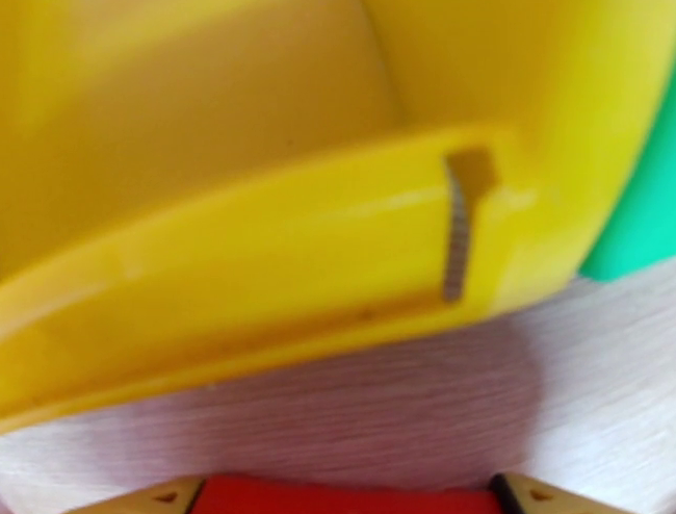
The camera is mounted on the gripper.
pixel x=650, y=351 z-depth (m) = 0.081
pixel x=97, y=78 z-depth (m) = 0.072
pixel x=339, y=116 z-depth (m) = 0.072
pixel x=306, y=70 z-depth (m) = 0.071
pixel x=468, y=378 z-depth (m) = 0.083
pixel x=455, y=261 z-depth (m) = 0.040
